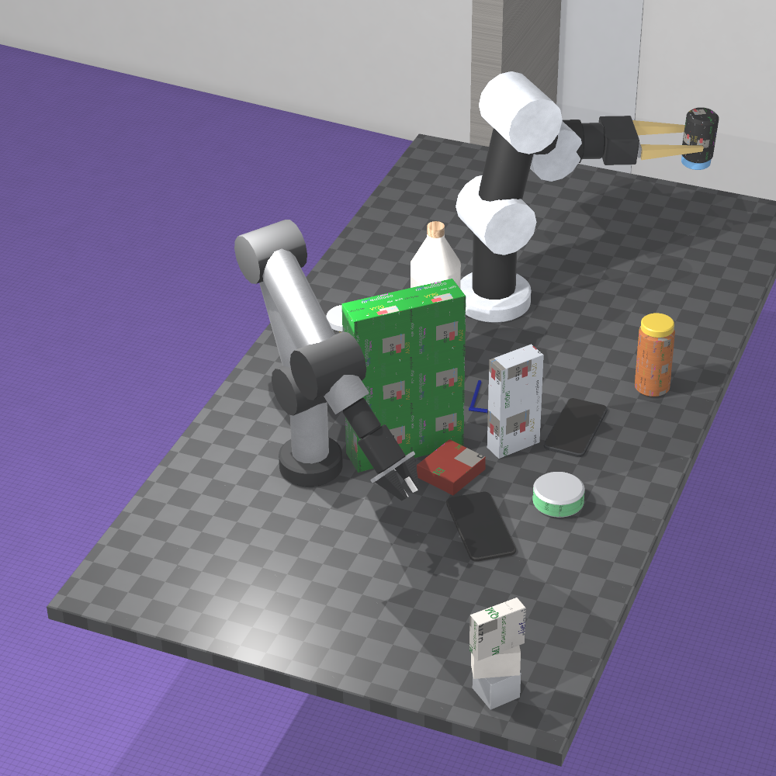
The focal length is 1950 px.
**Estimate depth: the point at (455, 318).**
It's about 3.20 meters away.

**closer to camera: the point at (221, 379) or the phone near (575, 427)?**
The phone near (575, 427), by the look of it.

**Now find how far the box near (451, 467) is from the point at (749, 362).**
Around 1.94 meters.

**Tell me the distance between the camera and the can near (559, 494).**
Roughly 3.21 meters from the viewpoint.

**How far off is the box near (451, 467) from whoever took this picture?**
It's 3.28 meters away.

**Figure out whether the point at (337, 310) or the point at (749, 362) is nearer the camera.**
The point at (337, 310), it seems.

